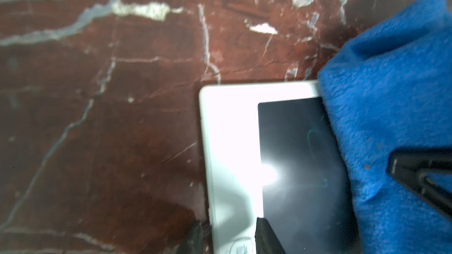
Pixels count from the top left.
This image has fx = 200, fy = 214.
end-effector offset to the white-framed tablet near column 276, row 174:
Right by 2.5 cm, up by 1.3 cm, forward by 1.9 cm
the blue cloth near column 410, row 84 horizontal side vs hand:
Right
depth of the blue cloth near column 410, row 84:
9.5 cm
